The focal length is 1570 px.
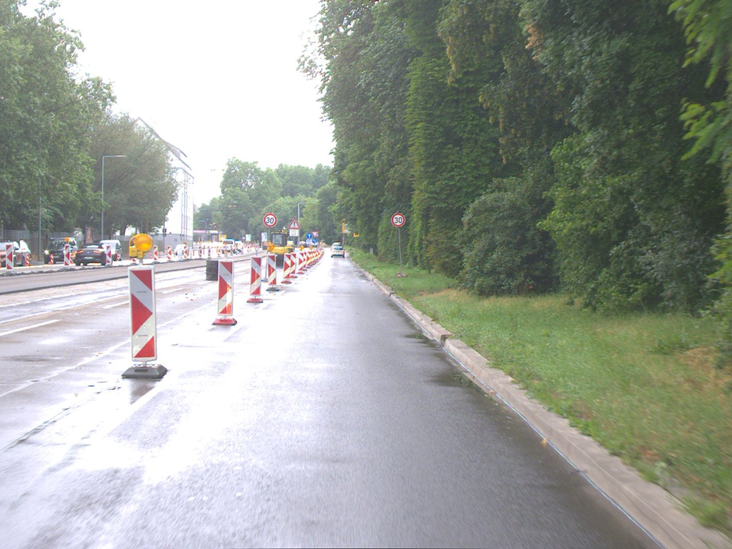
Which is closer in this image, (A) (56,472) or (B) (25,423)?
(A) (56,472)

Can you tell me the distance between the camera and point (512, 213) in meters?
39.3

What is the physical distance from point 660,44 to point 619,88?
108 cm

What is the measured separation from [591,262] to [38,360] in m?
13.7

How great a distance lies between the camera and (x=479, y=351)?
22.1 m

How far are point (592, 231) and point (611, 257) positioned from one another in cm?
219

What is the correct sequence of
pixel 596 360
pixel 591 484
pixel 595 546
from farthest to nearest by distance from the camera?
pixel 596 360 > pixel 591 484 > pixel 595 546

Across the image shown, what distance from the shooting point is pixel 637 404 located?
13301 mm

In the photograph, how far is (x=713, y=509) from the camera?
8.45m

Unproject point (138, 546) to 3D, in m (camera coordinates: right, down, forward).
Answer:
(-1.18, 1.40, 8.11)

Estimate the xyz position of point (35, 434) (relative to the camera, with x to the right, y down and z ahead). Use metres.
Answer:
(-2.64, 1.27, 12.53)

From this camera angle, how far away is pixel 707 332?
2033cm

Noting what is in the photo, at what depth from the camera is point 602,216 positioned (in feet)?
93.2

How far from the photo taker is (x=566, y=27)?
23.7 metres

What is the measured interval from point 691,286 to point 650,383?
9.20 m

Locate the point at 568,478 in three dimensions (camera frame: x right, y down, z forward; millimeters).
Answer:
(1358, 1364, 10547)

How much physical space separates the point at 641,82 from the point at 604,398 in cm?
923

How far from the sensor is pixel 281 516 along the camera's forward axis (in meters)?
8.90

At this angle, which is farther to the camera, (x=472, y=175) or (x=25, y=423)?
(x=472, y=175)

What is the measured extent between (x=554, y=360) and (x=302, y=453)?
235 inches

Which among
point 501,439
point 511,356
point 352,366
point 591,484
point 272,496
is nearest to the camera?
point 272,496

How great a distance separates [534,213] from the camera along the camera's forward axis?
38.6 metres

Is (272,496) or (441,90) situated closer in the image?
(272,496)
